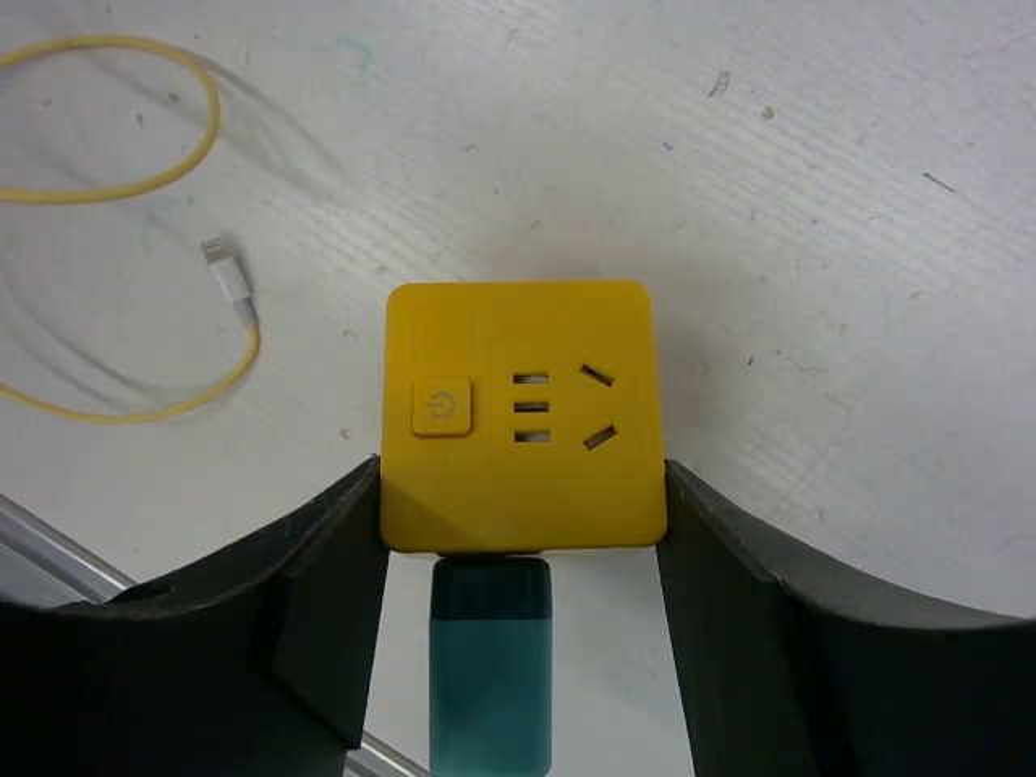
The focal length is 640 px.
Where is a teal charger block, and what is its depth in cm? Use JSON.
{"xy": [491, 664], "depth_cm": 13.5}
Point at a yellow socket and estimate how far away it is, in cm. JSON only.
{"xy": [523, 413], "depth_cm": 12.7}
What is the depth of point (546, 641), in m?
0.139
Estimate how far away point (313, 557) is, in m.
0.091
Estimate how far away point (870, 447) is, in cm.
18.7
